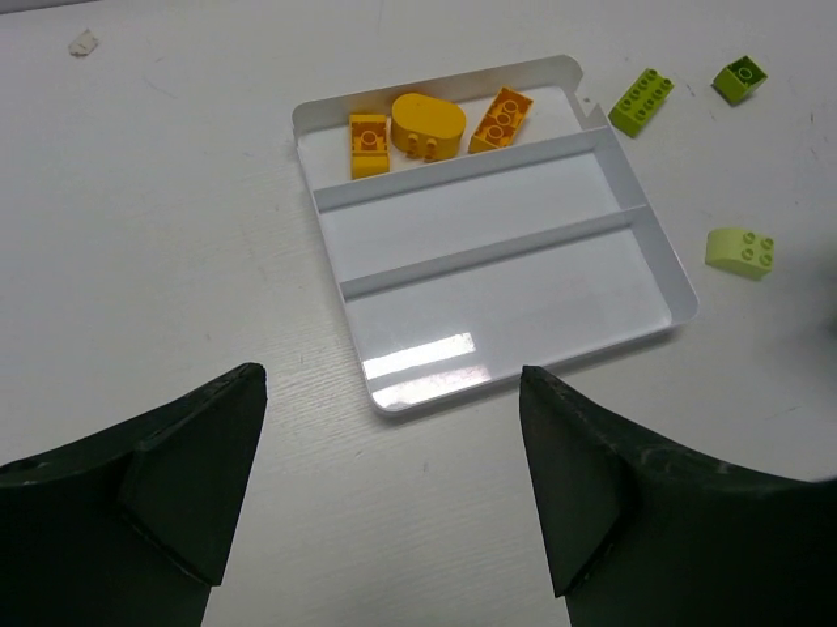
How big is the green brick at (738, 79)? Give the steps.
Actual size: about 4.2 cm
Edges: (721, 95), (755, 64)
Apparent size = sqrt((755 - 721)^2 + (95 - 64)^2) = 46 px
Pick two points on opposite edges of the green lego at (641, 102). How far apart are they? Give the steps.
Actual size: about 3.2 cm
Edges: (628, 91), (654, 113)
Apparent size = sqrt((654 - 628)^2 + (113 - 91)^2) = 34 px
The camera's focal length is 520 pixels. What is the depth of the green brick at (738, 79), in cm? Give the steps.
Distance from the camera = focal length * actual size / apparent size = 520 * 4.2 / 46 = 47.5 cm
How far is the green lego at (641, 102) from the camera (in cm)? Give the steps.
Distance from the camera = focal length * actual size / apparent size = 520 * 3.2 / 34 = 48.9 cm
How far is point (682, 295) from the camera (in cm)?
40.6
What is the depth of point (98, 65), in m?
0.46
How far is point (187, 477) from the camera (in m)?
0.10
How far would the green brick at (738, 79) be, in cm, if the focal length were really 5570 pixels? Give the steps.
Distance from the camera = focal length * actual size / apparent size = 5570 * 4.2 / 46 = 508.6 cm
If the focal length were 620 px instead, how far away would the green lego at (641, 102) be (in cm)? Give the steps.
Distance from the camera = focal length * actual size / apparent size = 620 * 3.2 / 34 = 58.4 cm
